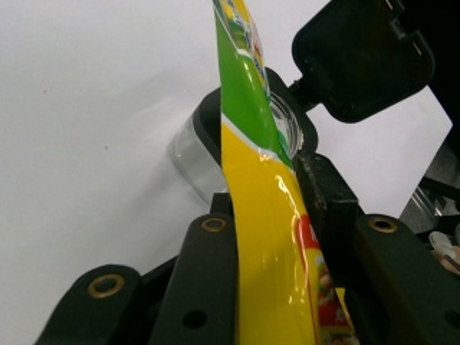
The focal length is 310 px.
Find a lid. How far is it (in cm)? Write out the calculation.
Location: (364, 61)
Edges: (301, 83), (403, 32)
Apparent span = √((403 - 301)² + (83 - 32)²) = 114 px
Physical span ≈ 7.1 cm
Distance = focal length × physical span / apparent span = 310 × 7.1 / 114 = 19.3 cm
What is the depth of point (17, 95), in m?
0.217
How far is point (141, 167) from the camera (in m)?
0.245
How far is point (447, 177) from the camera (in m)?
1.392
